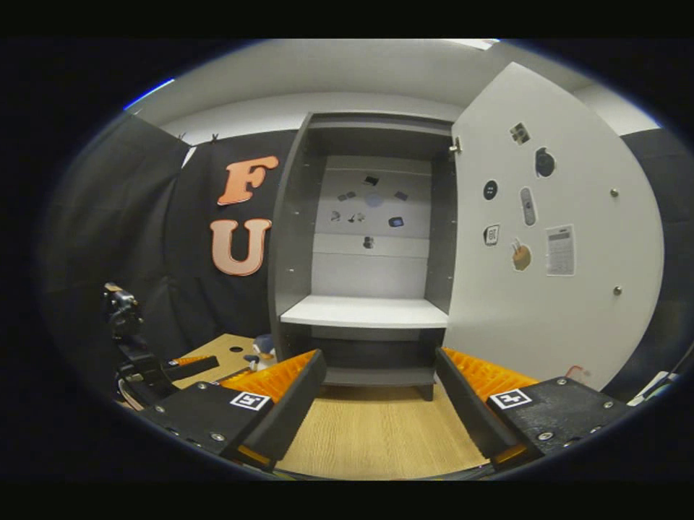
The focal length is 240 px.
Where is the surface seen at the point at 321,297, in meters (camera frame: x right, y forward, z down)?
(-0.080, 0.690, 0.131)

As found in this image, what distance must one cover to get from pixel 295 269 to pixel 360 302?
0.22 m

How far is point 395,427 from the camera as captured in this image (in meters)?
0.41

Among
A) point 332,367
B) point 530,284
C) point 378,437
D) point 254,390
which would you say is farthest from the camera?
point 332,367

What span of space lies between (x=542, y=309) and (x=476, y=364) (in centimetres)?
15.0

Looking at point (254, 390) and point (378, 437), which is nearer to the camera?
point (254, 390)

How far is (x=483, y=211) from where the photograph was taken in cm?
31.8

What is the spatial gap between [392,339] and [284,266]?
1.660 feet

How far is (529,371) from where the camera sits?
0.17 meters

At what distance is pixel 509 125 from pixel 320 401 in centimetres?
80.0

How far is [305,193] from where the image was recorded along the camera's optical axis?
59.2 centimetres

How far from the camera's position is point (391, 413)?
48.0 centimetres

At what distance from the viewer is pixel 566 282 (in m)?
0.14

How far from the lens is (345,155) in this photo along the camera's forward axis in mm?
741

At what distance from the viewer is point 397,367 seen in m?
0.58

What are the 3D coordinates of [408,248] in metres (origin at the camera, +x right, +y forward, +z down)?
(0.202, 0.732, -0.045)

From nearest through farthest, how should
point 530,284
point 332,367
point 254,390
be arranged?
point 254,390 < point 530,284 < point 332,367

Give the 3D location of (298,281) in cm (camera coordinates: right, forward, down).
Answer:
(-13.3, 60.8, 6.4)

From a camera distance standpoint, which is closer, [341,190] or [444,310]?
[444,310]

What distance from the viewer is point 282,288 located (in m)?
0.48

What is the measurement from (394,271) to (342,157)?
1.635 ft

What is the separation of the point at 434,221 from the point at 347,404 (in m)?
0.67

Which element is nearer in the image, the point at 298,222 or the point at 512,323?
the point at 512,323
